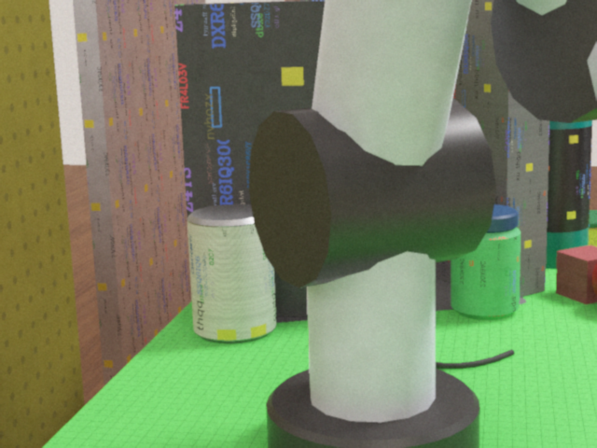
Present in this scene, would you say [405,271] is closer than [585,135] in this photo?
Yes

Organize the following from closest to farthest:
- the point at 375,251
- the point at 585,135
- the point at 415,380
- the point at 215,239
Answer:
the point at 375,251 < the point at 415,380 < the point at 215,239 < the point at 585,135

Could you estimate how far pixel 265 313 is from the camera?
85.9 cm

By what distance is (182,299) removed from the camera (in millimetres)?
2440

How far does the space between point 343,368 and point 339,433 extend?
4.0cm

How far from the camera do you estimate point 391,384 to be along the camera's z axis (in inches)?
23.78

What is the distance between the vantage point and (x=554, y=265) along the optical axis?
1.050m

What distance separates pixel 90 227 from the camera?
4346mm

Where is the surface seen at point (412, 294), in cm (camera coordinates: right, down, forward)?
(6.9, 4.3, 59.8)

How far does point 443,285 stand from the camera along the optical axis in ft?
3.298

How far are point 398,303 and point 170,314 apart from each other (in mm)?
1805

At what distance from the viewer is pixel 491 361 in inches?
31.01

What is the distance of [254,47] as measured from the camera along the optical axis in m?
0.868

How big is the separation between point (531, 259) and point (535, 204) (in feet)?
0.174

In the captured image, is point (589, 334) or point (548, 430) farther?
point (589, 334)

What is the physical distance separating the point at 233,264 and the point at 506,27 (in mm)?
359

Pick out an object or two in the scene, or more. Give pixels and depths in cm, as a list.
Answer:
- jar [490,272]: 87.8 cm

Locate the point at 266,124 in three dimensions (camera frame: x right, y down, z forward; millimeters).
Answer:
(-20, -61, 601)
